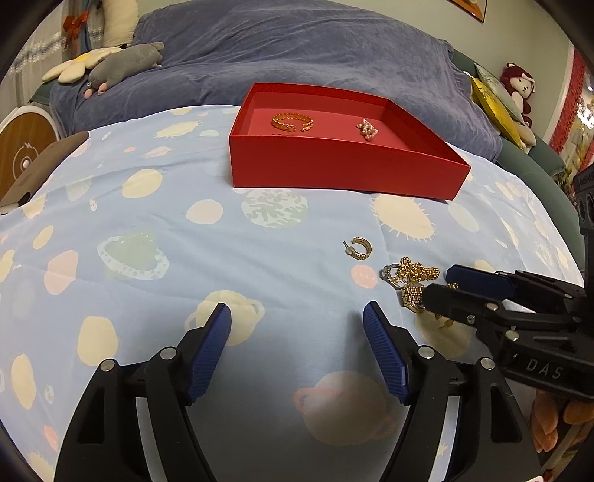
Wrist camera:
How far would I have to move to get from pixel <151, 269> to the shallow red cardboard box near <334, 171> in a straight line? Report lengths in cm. Around 16.1 cm, point to point.
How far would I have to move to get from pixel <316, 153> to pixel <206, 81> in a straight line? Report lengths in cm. Around 75.1 cm, point to point.
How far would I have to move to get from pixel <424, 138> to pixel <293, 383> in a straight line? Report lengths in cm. Around 32.3 cm, point to point.
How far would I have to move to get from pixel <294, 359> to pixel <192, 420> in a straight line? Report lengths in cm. Around 6.4 cm, point to point.
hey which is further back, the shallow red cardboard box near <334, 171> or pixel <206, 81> The farther one is pixel <206, 81>.
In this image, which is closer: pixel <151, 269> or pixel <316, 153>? Pixel <151, 269> is the nearer one.
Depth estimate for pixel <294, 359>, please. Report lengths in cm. Estimated at 11.0 cm.
